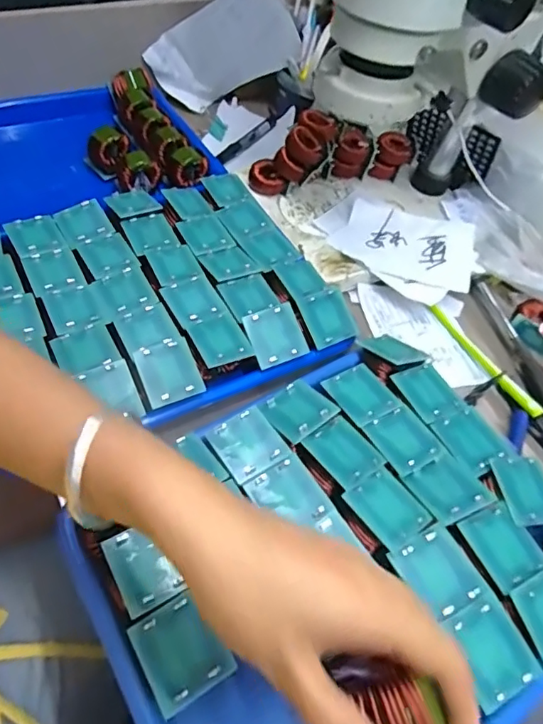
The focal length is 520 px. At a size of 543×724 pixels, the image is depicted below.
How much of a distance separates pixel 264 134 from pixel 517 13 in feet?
1.258

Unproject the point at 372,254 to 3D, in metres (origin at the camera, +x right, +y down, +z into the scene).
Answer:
(0.103, -0.116, 0.564)

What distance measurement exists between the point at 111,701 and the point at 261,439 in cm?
81.0

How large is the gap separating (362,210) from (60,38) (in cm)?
43.5

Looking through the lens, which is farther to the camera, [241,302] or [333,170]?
[333,170]

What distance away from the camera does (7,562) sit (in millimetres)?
505

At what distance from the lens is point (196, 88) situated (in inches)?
28.20

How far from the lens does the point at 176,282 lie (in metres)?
0.454

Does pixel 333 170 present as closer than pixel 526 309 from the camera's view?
No

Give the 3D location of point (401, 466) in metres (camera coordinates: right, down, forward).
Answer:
(0.090, 0.072, 0.399)

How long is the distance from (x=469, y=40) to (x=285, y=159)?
19.8 cm

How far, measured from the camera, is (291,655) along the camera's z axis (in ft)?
0.683

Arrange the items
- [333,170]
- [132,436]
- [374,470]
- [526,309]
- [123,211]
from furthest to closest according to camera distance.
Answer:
[333,170], [526,309], [123,211], [374,470], [132,436]

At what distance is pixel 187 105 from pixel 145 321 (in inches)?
18.01

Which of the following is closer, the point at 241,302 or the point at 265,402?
the point at 265,402

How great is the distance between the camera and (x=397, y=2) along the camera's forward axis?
1.253ft

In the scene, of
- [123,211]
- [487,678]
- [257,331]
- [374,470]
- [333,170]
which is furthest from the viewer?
[333,170]

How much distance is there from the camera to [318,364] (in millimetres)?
461

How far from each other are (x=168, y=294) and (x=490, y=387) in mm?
305

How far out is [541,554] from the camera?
381 millimetres

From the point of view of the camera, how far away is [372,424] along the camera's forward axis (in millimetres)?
411

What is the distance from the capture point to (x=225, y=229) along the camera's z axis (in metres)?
0.515

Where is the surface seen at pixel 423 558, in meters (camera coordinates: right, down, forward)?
(0.093, 0.122, 0.359)
